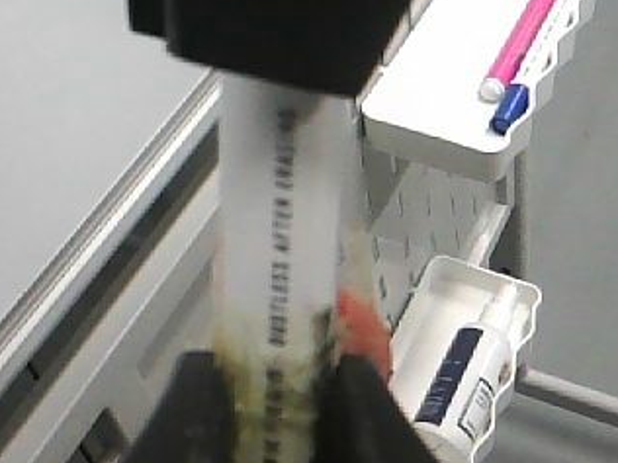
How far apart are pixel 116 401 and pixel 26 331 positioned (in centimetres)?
7.3

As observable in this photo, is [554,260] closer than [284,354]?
No

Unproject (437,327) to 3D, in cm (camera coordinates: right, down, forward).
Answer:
(9.2, 6.8, 70.8)

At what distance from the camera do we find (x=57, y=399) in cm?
35.1

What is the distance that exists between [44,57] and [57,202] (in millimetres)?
50

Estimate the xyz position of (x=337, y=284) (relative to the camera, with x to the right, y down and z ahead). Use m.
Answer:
(0.003, 0.006, 0.109)

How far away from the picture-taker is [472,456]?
2.110 ft

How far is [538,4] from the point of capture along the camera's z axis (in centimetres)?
59.9

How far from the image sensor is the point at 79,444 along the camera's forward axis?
0.373 meters

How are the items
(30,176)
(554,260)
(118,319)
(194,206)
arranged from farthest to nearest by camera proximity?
(554,260) > (194,206) > (118,319) > (30,176)

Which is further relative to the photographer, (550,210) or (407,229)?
(550,210)

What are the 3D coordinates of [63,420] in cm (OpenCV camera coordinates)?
(-8.7, 6.7, 34.9)

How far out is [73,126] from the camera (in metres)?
0.310

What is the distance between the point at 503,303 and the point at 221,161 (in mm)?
619

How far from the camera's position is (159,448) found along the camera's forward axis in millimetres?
89

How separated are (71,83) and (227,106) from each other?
8.47 inches

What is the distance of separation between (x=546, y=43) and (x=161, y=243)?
30.0cm

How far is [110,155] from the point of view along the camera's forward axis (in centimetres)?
33.1

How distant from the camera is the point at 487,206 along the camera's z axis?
84.5 cm

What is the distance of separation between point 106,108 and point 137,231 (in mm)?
62

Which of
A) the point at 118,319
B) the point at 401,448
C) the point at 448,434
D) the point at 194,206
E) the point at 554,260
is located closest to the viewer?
the point at 401,448

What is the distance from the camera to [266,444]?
4.45 inches
